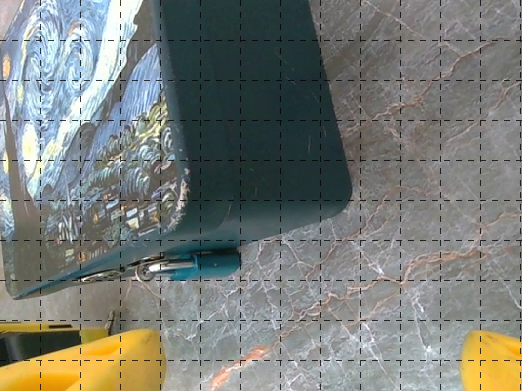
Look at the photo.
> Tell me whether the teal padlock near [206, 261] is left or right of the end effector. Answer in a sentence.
Compared with the jaws, the teal padlock near [206, 261] is off to the left.
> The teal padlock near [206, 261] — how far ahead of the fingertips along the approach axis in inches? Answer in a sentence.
In the pointing direction, the distance still to close between the jaws and the teal padlock near [206, 261] is 3.2 inches.
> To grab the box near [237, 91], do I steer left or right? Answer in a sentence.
To grasp the box near [237, 91], the jaws have to slide left.
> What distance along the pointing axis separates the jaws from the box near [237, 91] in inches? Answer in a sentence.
Along the gripper's pointing direction, the box near [237, 91] lies ahead of the fingertips by 2.0 inches.
